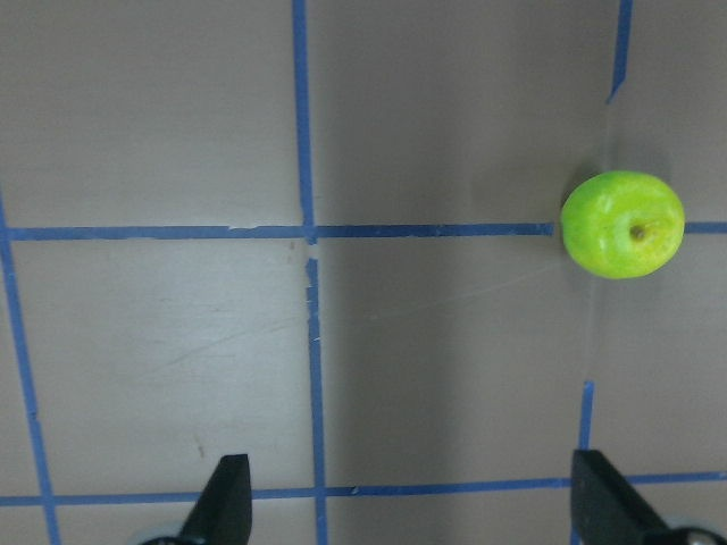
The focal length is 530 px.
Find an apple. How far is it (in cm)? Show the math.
Pixel: (621, 218)
Edge pixels: (623, 170), (623, 277)
Apparent size = 277 - 170 = 107 px
Actual size ≈ 7.7 cm
Distance from the camera = focal length × actual size / apparent size = 530 × 7.7 / 107 = 38.1 cm
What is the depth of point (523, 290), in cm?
44.2
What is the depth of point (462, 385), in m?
0.46
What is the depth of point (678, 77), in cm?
40.9
